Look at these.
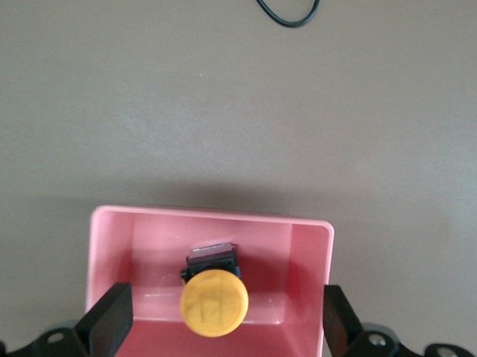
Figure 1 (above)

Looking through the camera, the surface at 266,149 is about 26.3 cm away.
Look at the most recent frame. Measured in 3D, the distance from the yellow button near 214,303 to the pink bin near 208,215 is 5.1 cm.
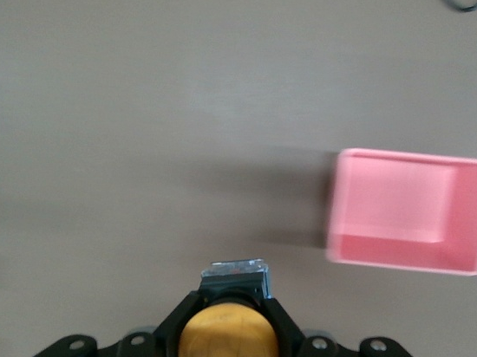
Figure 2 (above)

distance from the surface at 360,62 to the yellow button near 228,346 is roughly 32.3 cm
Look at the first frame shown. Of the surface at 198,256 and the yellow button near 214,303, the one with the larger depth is the surface at 198,256.
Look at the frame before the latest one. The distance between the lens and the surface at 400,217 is 27.5 cm.
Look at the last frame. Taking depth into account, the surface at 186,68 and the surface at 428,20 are 25.6 cm apart.
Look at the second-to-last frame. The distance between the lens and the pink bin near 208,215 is 19.8 cm.
